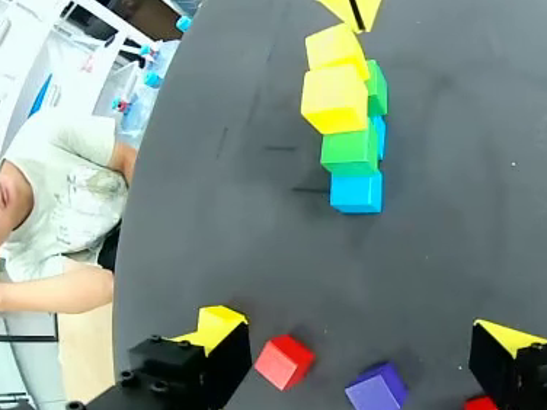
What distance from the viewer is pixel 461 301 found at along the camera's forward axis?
170 millimetres

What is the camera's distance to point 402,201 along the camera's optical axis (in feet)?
0.685

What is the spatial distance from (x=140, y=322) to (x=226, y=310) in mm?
168

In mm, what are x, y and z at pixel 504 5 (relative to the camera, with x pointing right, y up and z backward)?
(203, 203, -186)

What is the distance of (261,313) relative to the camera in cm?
25.7

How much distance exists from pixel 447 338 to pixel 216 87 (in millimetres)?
356

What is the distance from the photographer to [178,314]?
0.315 m

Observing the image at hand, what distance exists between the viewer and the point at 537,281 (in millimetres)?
142

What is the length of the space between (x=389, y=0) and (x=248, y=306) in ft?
1.100

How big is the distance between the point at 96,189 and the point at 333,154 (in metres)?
0.660

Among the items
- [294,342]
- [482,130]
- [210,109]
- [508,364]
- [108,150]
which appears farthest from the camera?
[108,150]

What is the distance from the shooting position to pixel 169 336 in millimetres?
319

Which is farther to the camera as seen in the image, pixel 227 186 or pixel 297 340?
pixel 227 186

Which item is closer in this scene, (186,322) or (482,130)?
(482,130)

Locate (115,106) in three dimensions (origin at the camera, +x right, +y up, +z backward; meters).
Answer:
(-0.767, 0.442, -1.251)

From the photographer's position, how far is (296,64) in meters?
0.296

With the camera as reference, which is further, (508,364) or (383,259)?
(383,259)

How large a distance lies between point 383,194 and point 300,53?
0.182 m

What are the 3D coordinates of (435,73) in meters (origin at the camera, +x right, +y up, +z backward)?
(0.128, 0.113, -0.212)

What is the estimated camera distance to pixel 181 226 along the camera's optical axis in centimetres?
33.5

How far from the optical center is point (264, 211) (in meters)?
0.275

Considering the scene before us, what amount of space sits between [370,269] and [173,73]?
40.3 centimetres

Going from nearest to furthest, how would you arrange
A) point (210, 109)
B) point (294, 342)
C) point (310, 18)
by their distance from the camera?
point (294, 342)
point (310, 18)
point (210, 109)
